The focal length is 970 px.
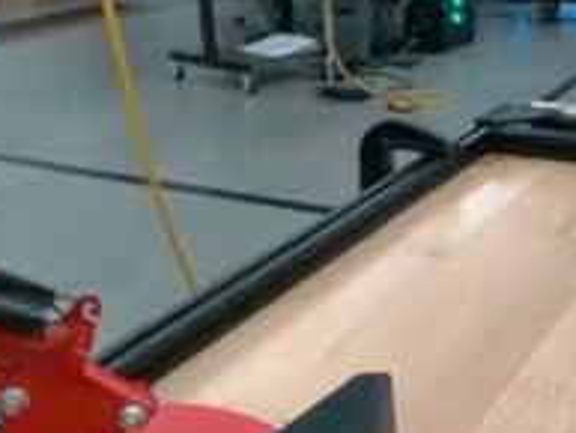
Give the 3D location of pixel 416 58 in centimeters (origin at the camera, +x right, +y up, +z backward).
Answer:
(65.7, 79.7, -487.1)

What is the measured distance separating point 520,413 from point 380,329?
11.0 cm

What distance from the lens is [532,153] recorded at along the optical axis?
0.79 m

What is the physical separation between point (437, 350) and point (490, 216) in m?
0.20

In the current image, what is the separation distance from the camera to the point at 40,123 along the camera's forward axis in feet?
13.99

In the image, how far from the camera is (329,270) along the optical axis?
59.9cm

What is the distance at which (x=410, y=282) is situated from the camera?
0.57 meters

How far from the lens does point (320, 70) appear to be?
4975mm

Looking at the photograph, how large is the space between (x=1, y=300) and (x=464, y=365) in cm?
23.8

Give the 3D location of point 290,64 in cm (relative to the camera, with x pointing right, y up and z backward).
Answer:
(3.7, 75.7, -493.8)

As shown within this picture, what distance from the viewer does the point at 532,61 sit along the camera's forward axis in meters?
4.47

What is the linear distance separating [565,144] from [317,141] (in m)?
3.09

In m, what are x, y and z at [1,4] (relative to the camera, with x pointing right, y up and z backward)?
(-1.606, 1.225, -6.067)

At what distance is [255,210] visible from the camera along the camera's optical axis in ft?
10.39

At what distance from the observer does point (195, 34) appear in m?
5.44

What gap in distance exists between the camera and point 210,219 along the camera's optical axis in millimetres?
3134
